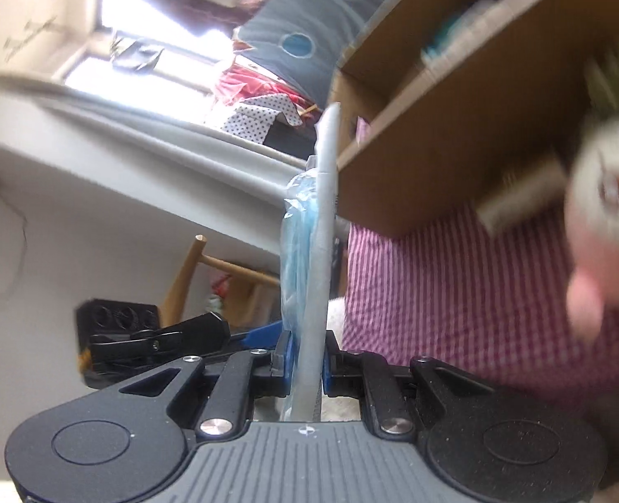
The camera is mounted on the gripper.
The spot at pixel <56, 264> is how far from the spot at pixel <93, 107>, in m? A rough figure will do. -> Around 0.86 meters.
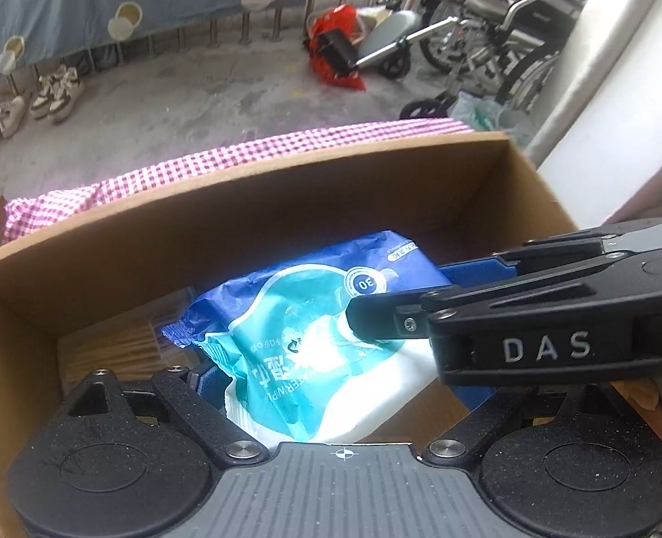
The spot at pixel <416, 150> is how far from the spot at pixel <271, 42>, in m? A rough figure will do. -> Around 1.51 meters.
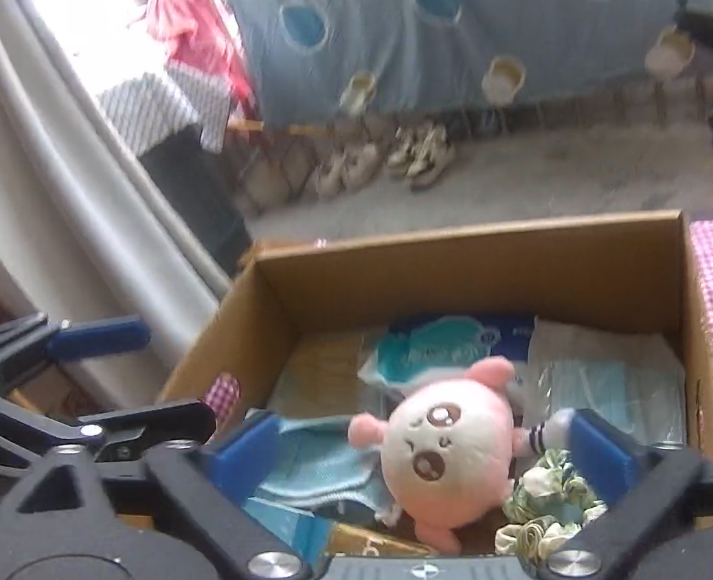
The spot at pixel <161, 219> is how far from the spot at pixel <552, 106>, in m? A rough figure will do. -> Around 1.33 meters.
